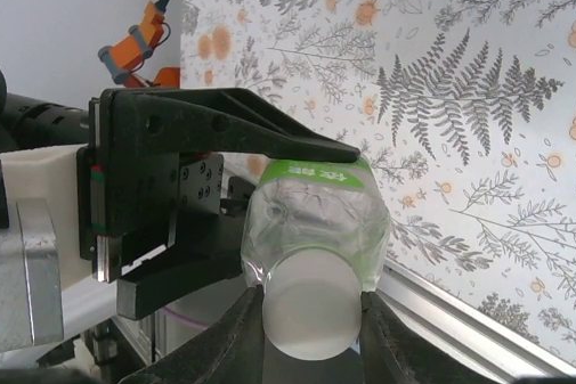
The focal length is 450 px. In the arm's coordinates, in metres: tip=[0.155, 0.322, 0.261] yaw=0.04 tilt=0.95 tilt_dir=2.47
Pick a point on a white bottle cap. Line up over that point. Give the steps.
White bottle cap: at (311, 304)
Spot straight below the gripper: (314, 297)
Gap right in the picture: about 0.002 m
Gap up in the picture: about -0.001 m
Picture right, in the arm's axes = (cos(yaw), sin(yaw)) = (cos(0.04), sin(0.04)) = (0.999, 0.040)
Picture up, in the arm's axes = (-sin(yaw), cos(yaw)) = (-0.040, 0.999)
Move = gap right * picture right + gap up * picture up = 0.002 * (0.999, 0.040) + (-0.001) * (-0.040, 0.999) = (0.002, -0.001) m
Target = tip + move = (0.155, 0.322) + (0.002, -0.001) = (0.157, 0.321) m
Distance to move = sqrt(0.002^2 + (-0.001)^2) = 0.002 m
Already lined up (within 0.02 m)? 0.002 < 0.02, so yes
